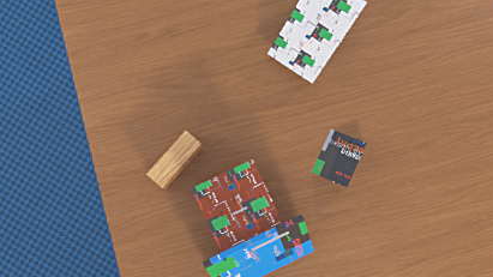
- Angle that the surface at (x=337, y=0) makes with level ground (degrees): 35°
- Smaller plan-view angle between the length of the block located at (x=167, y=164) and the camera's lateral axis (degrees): 49°
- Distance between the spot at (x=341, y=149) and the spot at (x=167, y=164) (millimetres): 269 mm
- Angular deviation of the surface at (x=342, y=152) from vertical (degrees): 65°
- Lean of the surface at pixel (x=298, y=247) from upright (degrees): 30°
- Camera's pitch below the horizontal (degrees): 85°
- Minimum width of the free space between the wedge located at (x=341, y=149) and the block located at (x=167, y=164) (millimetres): 174 mm
